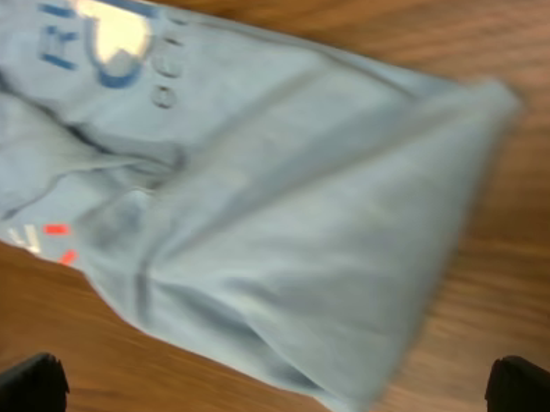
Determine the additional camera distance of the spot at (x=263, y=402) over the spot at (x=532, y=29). Looks like 0.102 m.
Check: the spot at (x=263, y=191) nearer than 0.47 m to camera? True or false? true
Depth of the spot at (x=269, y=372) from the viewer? It's 0.271 m away.
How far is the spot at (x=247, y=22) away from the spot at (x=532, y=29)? Approximately 0.145 m.
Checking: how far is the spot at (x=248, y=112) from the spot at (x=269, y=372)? 0.156 m or so.
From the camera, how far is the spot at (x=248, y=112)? The camera is 0.266 m from the spot at (x=248, y=112).
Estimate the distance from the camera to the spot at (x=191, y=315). The depth is 0.276 m.
